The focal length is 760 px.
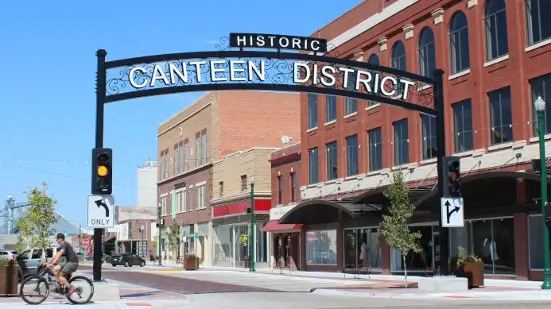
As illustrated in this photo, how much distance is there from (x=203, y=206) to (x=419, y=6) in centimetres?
3934

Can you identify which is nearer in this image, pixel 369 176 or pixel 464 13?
pixel 464 13

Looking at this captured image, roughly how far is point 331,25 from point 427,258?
16.9 metres

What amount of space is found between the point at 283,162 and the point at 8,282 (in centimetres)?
3234

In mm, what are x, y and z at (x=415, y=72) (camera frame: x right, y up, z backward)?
(6896, 4036, -37531)

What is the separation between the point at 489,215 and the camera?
31703 mm

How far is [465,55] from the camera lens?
112 ft

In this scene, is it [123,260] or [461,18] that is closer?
[461,18]

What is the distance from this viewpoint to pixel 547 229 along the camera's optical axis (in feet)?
82.4

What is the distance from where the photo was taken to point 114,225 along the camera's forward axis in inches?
843

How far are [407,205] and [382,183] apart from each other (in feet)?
34.5

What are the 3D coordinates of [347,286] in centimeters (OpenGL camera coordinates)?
(286, -522, -3014)

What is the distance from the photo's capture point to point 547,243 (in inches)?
990

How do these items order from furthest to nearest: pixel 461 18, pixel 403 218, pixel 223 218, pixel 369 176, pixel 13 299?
pixel 223 218
pixel 369 176
pixel 461 18
pixel 403 218
pixel 13 299

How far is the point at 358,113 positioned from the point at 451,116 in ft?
29.6

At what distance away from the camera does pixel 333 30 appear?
46.5 m

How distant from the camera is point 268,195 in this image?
60.2m

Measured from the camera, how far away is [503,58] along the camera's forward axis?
3141 centimetres

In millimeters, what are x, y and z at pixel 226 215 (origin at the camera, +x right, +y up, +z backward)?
(-4231, -5255, -65375)

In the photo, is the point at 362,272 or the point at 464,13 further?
the point at 362,272

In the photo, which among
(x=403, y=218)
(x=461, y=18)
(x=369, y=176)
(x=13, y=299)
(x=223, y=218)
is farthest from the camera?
(x=223, y=218)

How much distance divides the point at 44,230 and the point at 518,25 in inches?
952

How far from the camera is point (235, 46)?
24156mm
